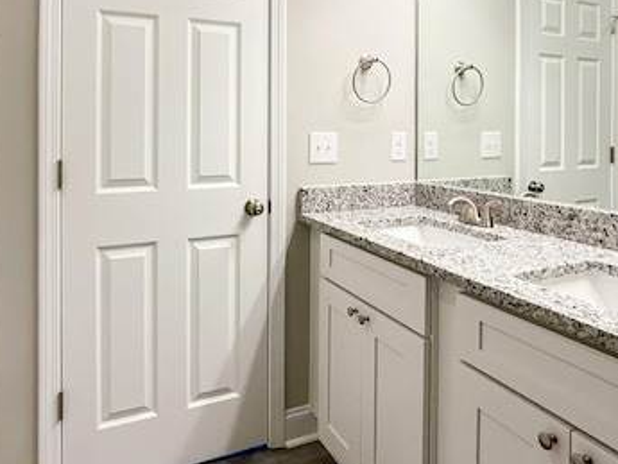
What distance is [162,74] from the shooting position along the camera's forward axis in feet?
5.12

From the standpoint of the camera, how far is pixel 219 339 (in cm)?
183

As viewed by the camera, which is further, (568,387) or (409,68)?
(409,68)

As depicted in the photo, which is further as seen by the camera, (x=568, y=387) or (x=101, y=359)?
(x=101, y=359)

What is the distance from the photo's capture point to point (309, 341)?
6.58ft

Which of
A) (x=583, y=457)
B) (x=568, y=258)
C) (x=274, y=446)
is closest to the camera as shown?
(x=583, y=457)

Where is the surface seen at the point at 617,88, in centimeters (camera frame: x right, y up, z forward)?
(89, 42, 136)

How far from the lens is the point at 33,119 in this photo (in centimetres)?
143

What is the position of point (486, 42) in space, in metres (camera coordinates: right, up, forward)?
(0.68, 0.74, 1.78)

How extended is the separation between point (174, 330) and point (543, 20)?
1.65 meters

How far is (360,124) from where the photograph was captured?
1950 mm

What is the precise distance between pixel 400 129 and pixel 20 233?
1458 millimetres

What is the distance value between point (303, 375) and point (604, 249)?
1.18 m

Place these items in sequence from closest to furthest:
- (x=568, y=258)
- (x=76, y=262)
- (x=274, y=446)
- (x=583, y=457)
(x=583, y=457) → (x=568, y=258) → (x=76, y=262) → (x=274, y=446)

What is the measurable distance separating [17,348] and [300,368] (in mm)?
995

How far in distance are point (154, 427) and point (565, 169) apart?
1.62 m

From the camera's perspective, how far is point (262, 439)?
1.96 metres

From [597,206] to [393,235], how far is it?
600 millimetres

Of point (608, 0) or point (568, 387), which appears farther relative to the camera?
point (608, 0)

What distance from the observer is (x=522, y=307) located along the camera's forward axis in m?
0.96

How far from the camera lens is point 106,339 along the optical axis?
165 cm

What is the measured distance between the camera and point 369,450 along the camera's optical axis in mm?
1551

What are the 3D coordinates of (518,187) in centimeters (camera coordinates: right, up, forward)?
(75, 17, 173)
